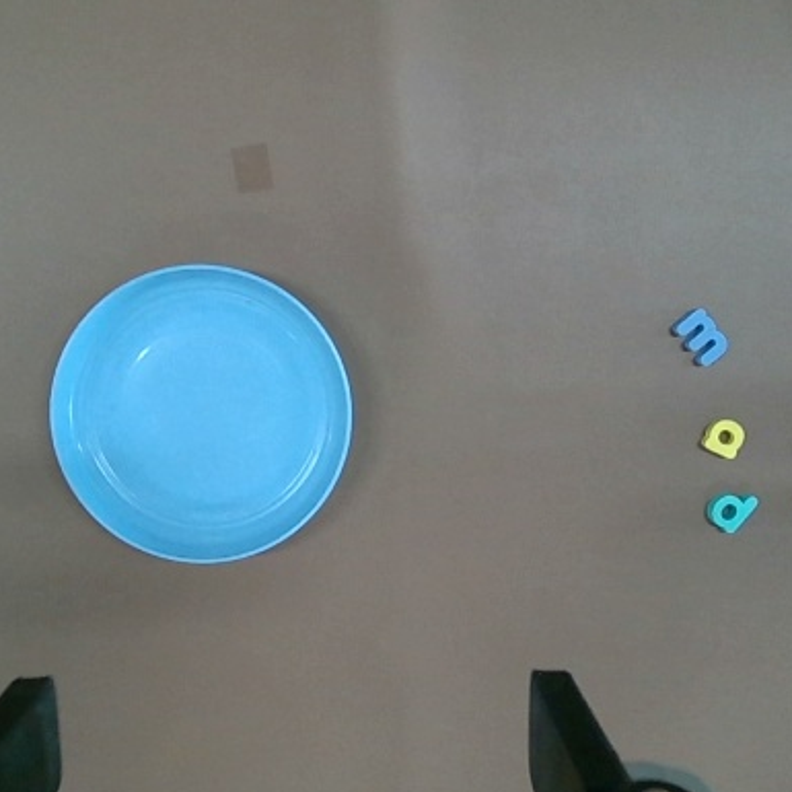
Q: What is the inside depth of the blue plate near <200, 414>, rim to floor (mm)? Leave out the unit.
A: 19
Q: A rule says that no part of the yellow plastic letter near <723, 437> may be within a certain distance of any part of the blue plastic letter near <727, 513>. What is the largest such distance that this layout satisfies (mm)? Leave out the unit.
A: 26
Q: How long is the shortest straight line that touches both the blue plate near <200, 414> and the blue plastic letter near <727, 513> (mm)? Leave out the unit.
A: 258
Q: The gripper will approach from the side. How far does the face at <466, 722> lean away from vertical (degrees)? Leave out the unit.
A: 90
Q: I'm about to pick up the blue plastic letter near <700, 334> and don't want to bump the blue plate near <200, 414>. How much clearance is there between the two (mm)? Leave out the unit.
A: 227
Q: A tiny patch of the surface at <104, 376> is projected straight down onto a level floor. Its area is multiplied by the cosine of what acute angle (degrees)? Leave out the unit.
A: 20
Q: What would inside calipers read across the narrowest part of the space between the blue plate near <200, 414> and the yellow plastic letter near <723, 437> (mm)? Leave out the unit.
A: 247
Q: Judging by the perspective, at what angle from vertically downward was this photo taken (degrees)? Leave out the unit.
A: 8
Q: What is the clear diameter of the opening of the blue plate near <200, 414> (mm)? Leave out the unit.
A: 187
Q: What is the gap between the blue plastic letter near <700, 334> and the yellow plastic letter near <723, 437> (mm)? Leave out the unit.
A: 41
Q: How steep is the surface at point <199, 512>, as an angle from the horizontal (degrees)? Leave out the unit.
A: 13
